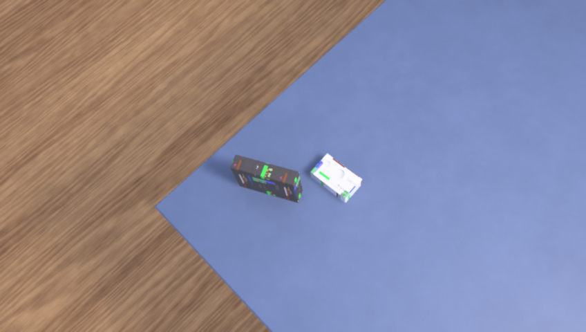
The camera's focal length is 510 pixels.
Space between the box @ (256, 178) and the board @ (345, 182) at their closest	2.3 centimetres
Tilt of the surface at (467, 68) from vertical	90°
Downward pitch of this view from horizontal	65°
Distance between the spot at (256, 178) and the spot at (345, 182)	11.8 centimetres
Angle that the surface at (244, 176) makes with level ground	90°
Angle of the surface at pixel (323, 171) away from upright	90°
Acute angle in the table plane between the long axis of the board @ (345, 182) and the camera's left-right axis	41°
